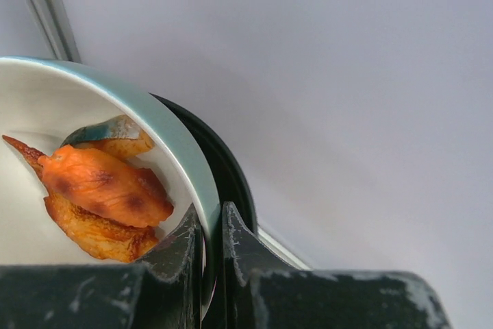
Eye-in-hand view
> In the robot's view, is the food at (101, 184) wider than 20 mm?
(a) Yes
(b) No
a
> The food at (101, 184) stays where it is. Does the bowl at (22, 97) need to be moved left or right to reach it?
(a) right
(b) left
a
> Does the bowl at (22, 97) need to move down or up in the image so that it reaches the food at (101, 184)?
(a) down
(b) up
a
